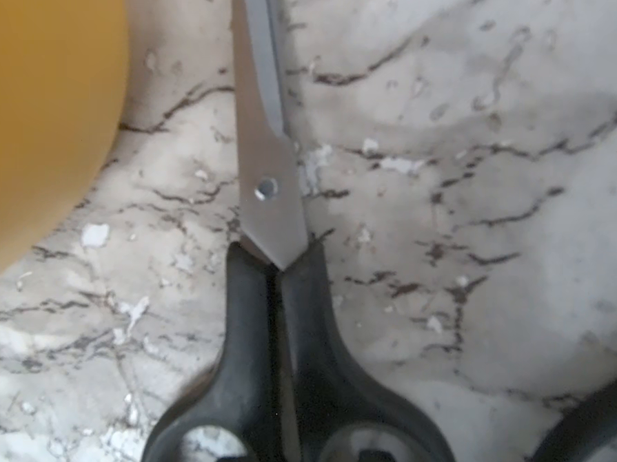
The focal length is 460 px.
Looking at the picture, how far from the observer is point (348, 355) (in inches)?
3.63

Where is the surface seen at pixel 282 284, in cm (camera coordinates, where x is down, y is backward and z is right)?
(0.9, -8.8, -0.5)

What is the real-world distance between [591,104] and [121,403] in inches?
4.30

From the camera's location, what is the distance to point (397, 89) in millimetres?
84

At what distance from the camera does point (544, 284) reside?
3.45 inches

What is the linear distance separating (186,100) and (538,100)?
6.4 cm

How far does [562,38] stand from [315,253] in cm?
5.5

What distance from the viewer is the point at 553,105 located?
82 mm

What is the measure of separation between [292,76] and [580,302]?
0.216ft

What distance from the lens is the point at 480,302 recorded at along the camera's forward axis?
0.090 m

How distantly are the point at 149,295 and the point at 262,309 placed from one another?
0.026 m

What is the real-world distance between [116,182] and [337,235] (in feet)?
0.153

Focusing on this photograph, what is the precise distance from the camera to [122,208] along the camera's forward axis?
0.095 meters

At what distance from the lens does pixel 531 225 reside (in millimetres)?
86

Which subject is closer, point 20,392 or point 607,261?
point 607,261

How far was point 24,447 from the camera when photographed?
10.9cm

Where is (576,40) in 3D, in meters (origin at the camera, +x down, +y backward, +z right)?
(-0.030, -0.080, 0.045)

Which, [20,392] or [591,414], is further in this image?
[20,392]

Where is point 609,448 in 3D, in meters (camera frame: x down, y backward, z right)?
(0.039, -0.092, 0.057)

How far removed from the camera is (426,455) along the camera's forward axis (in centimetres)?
9.1
